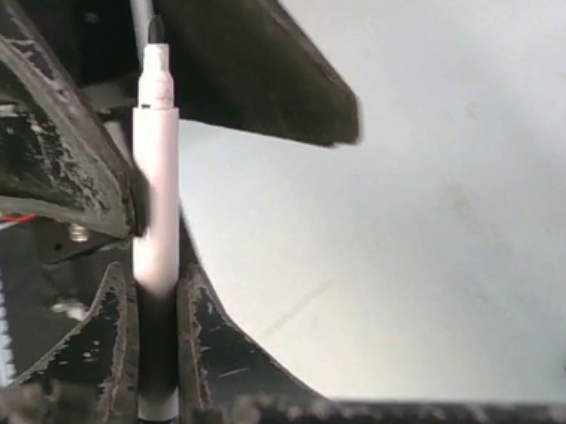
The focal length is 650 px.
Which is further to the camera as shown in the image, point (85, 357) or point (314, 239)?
point (314, 239)

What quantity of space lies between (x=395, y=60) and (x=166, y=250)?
388mm

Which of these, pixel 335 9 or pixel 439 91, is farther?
pixel 335 9

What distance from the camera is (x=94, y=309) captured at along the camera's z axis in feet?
0.36

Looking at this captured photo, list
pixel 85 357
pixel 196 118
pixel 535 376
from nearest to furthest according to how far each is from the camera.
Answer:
pixel 85 357 < pixel 196 118 < pixel 535 376

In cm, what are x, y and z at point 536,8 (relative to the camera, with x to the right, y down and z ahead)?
(17.3, -14.2, 48.2)

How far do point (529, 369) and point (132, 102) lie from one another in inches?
10.93

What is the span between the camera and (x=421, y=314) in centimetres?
40.0

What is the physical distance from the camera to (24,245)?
0.45 meters

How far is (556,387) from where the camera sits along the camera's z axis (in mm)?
374

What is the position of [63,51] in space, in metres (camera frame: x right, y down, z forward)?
(-0.065, -0.048, 0.182)

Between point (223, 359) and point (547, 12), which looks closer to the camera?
point (223, 359)

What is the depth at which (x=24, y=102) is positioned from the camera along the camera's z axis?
12.9 centimetres

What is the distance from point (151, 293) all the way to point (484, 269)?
31.7 centimetres

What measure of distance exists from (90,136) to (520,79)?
1.297 feet

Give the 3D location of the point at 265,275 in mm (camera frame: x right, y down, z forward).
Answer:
(-13, 41, 422)

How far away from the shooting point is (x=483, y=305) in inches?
15.66

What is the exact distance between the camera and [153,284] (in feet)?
0.40

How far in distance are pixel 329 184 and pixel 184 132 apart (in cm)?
11.7

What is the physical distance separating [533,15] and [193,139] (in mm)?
251

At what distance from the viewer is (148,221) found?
0.398 feet

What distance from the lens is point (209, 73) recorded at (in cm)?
19.2

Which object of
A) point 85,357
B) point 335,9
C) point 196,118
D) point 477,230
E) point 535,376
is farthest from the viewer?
point 335,9
